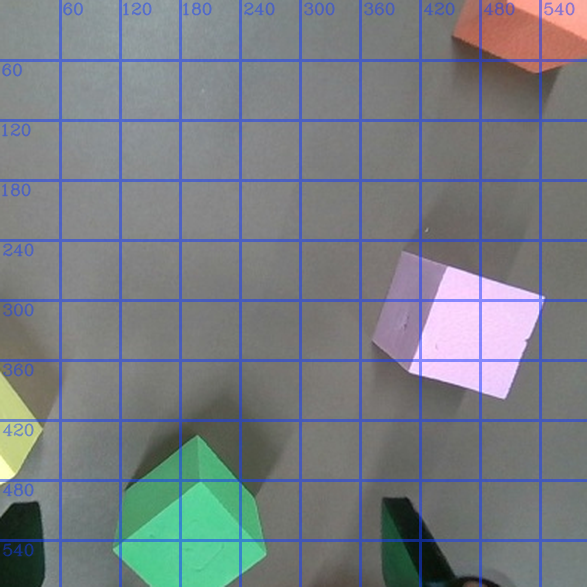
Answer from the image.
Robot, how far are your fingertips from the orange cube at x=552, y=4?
Around 28.4 cm.
